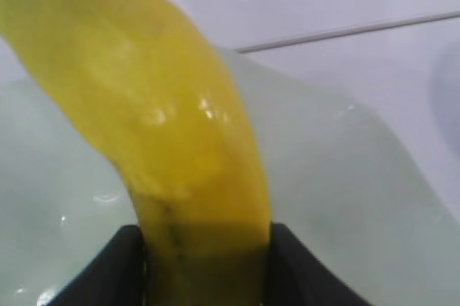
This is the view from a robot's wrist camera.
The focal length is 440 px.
* **EE-frame delta to the banana:** 0.02 metres to the left; 0.05 metres up; 0.01 metres back
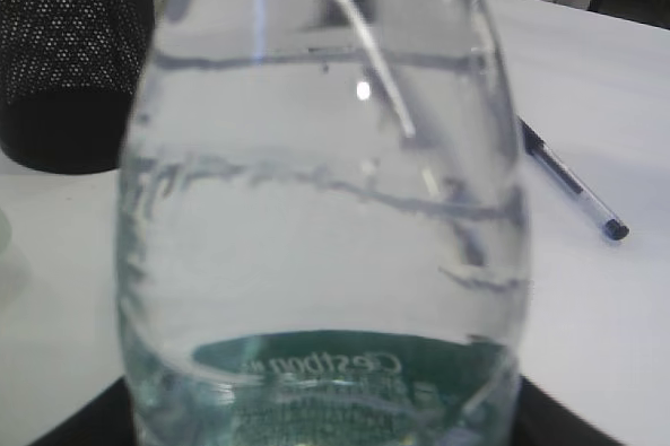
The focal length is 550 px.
* **EE-frame delta to the pen holder at (x=61, y=42):** 0.10 metres to the left; 0.06 metres up; 0.14 metres forward
